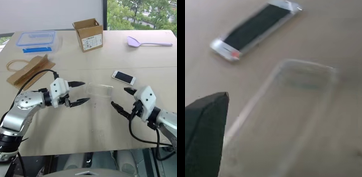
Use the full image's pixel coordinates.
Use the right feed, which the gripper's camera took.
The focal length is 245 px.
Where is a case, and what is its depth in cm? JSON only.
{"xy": [282, 120], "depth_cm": 19.6}
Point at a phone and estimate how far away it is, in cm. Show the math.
Location: (256, 28)
Edges: (219, 55), (293, 2)
Apparent size = √((293 − 219)² + (55 − 2)²) = 91 px
True size ≈ 11.1 cm
Depth = focal length × true size / apparent size = 245 × 11.1 / 91 = 29.9 cm
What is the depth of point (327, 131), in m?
0.179
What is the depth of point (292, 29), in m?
0.270
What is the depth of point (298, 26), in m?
0.271
